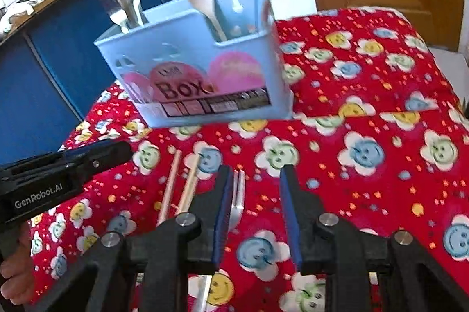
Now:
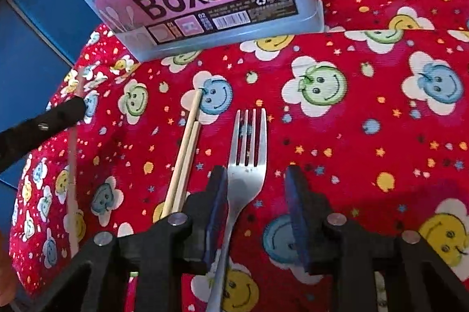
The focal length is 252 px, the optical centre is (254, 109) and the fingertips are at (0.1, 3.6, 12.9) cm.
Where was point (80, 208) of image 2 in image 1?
[95, 232]
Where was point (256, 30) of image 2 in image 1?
[241, 115]
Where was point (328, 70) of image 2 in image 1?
[287, 147]
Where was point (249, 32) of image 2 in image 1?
[236, 116]
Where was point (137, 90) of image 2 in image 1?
[150, 150]
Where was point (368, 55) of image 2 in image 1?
[316, 136]
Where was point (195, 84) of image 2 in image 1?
[195, 150]
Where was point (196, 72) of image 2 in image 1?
[196, 141]
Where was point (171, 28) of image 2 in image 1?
[180, 107]
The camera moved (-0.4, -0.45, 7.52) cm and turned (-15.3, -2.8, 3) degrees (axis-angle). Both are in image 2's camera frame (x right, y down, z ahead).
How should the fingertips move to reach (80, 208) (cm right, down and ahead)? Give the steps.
Match in image 1: (95, 232)
Lens distortion: noticeable, but triangulation still works here
Without the rotation = (95, 232) rotated by (15.3, 2.8, -3) degrees = (129, 161)
Parallax in x = 129 − 80 = 49 px
Pixels from centre = 129 − 254 = -125 px
Depth = (focal length × move right − pixels from centre × move ahead) ÷ parallax = (252 × (-0.4) − (-125) × 7.52) ÷ 49 = (-100.8 − (-940)) ÷ 49 = 839.2 ÷ 49 = 17.1 cm
Right of the camera ≈ -15.5 cm
Down from the camera ≈ 8.8 cm
Offset = (right, down, depth) − fingertips = (-15.5, 8.8, 17.1) − (0.1, 3.6, 12.9) = (-15.6, 5.2, 4.2) cm
Between the fingers? no
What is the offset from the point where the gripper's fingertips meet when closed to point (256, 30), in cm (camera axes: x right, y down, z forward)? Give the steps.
Match in image 1: (241, 115)
Lens distortion: too large to triangulate
Depth by eye ≈ 18.0 cm
Right of the camera ≈ 0.1 cm
Down from the camera ≈ -5.8 cm
Offset = (right, down, depth) − fingertips = (0.1, -5.8, 18.0) − (0.1, 3.6, 12.9) = (0.0, -9.4, 5.1) cm
Between the fingers? no
